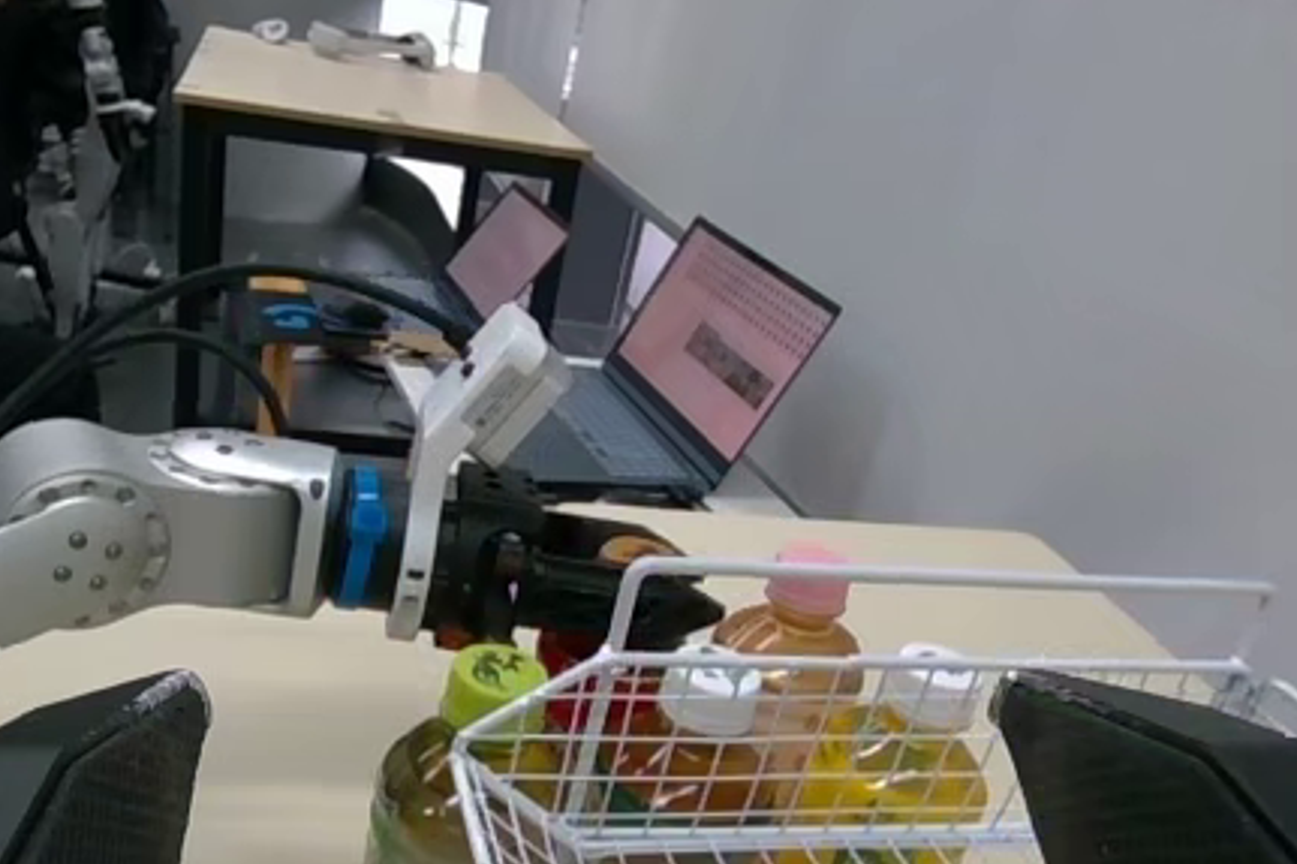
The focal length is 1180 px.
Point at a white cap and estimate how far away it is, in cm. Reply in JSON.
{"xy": [711, 699], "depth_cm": 34.0}
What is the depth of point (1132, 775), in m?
0.083
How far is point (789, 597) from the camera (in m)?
0.441
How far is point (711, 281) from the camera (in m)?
1.205
